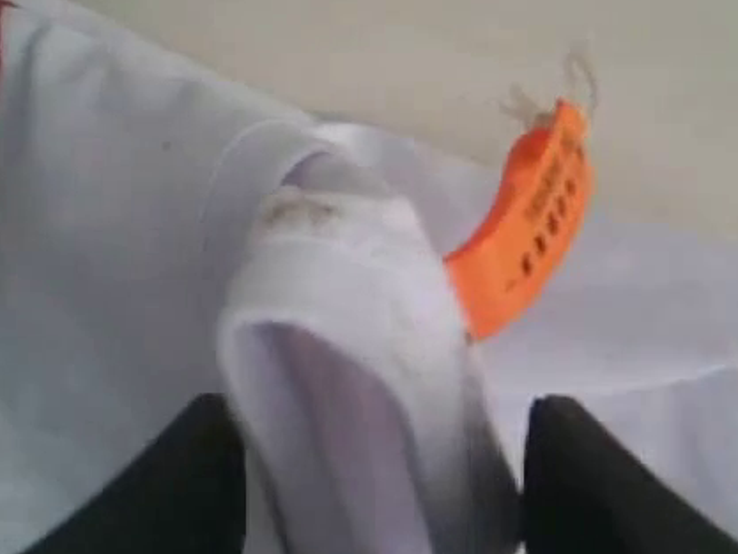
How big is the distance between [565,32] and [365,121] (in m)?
0.07

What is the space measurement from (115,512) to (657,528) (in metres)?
0.05

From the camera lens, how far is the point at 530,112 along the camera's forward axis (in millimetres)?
257

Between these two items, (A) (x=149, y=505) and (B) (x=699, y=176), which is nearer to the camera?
(A) (x=149, y=505)

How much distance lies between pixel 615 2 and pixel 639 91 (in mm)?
28

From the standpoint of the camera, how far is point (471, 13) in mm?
262

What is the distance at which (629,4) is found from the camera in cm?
25.2

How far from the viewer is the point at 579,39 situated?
255 mm

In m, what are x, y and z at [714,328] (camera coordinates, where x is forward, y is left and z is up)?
(0.245, -0.096, -0.014)

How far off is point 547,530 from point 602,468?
0.02 meters

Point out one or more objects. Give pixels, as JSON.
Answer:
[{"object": "orange neck tag", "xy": [528, 216]}]

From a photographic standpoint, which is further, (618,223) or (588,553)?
(618,223)

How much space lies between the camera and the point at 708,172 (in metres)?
0.25

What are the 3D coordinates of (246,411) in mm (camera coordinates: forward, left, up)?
(113, 16, -17)

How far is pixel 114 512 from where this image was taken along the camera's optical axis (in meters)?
0.09

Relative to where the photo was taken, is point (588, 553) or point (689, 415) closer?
point (588, 553)

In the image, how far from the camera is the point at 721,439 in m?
0.24

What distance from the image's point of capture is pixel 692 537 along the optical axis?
3.30 inches
